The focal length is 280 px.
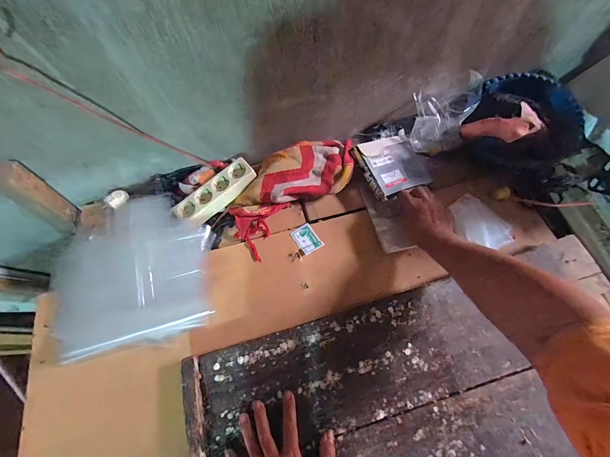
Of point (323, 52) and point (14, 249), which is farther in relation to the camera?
point (14, 249)

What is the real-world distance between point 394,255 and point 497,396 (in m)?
0.27

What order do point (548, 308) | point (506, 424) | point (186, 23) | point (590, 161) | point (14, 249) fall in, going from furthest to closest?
point (14, 249), point (590, 161), point (506, 424), point (186, 23), point (548, 308)

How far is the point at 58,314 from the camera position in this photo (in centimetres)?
53.4

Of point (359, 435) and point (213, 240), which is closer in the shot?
point (359, 435)

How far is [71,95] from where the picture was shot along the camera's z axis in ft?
1.39

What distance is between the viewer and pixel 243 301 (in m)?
0.53

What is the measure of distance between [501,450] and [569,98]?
0.66 metres

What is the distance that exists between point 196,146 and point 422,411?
62.8cm

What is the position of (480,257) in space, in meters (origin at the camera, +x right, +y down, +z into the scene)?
(0.248, 0.040, 0.395)

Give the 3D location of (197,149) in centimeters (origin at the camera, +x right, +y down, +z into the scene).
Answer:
(-22.8, -16.7, 59.1)

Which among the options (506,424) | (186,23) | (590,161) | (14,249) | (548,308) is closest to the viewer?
(548,308)

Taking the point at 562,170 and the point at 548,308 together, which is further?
the point at 562,170

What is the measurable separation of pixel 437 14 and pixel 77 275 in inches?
31.25

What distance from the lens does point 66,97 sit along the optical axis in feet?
1.40

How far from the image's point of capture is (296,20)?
15.80 inches

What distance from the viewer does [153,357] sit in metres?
0.49

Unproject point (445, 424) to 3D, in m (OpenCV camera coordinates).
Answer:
(0.212, 0.297, 0.422)

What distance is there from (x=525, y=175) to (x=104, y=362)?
0.86 meters

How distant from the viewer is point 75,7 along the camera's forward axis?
0.33m

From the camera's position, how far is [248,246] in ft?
1.95

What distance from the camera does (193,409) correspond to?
431 millimetres

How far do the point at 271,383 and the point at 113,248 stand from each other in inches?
15.42
